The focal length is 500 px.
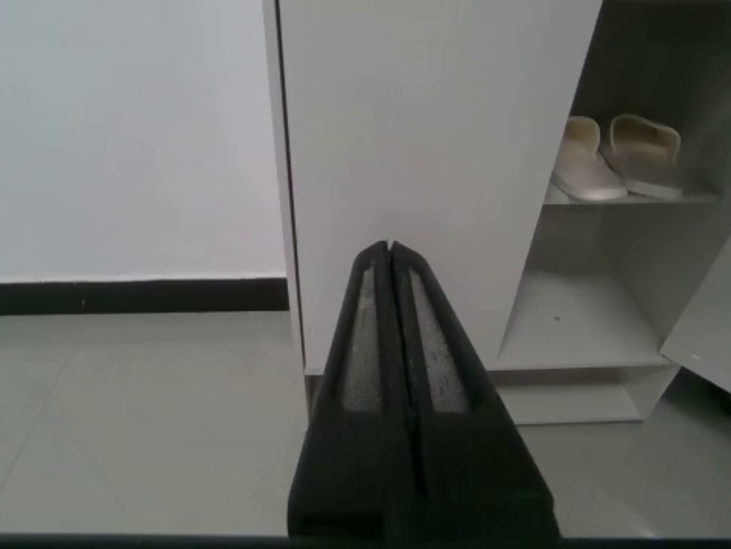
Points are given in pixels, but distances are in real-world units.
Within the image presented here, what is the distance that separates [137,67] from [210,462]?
47.3 cm

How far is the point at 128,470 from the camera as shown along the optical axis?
0.595 m

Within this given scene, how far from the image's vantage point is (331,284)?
1.512 feet

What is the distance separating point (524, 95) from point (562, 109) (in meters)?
0.033

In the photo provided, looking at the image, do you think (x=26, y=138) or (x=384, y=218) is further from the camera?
(x=26, y=138)

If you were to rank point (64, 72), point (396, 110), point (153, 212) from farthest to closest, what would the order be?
point (153, 212), point (64, 72), point (396, 110)

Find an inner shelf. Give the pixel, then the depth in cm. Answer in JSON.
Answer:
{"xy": [632, 195], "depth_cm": 50.1}

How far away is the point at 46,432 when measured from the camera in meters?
0.629

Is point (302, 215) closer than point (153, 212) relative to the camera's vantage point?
Yes

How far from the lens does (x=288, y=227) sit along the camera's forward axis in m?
0.414

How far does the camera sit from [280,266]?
29.42 inches

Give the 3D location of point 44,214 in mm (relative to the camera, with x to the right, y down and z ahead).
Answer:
(-438, -82, 667)

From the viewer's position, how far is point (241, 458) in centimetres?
61.2

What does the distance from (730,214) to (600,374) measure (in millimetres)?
283

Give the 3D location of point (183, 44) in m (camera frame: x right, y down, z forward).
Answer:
(-0.202, -0.254, 0.549)

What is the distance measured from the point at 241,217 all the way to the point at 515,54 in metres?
0.445

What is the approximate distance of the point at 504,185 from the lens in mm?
417

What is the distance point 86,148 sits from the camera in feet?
2.018
